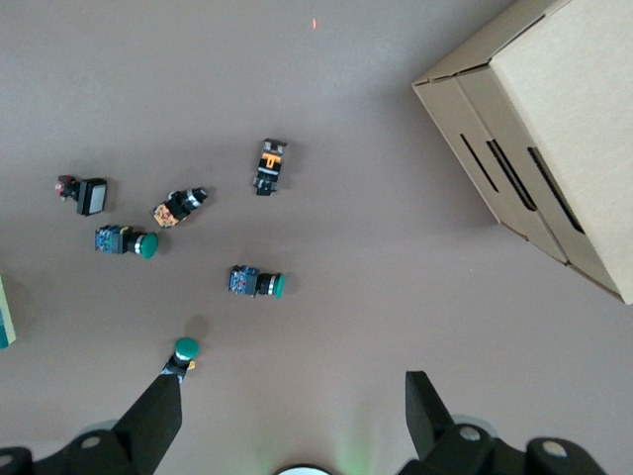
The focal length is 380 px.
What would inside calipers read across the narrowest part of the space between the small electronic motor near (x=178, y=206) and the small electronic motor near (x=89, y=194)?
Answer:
about 0.075 meters
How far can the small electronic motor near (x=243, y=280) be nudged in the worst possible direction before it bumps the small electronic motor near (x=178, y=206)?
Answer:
about 0.100 meters
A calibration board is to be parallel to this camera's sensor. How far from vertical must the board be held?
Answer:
about 72 deg
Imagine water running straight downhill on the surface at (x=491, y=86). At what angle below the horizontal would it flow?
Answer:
about 90 deg
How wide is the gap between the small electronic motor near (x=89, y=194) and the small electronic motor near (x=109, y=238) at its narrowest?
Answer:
about 0.021 meters
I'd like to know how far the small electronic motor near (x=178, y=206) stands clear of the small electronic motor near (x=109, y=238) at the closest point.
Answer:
about 0.023 meters
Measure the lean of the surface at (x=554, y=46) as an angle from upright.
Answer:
about 88 deg
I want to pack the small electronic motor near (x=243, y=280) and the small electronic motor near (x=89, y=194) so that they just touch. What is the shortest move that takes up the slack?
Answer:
about 0.204 meters
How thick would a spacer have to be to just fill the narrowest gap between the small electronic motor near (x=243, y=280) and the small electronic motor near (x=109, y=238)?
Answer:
about 0.112 meters
